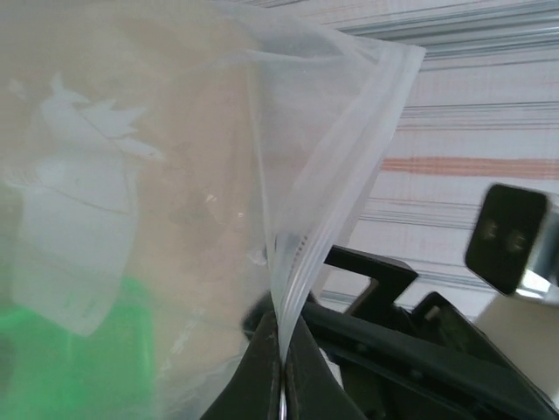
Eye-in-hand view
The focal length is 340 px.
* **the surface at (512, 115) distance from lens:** 628 millimeters
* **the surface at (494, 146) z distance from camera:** 639 millimeters
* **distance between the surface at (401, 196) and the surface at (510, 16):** 368 millimeters
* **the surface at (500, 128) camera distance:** 635 millimeters
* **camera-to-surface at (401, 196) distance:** 707 millimeters
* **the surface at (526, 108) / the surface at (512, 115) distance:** 24 millimeters
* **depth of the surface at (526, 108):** 620 millimeters
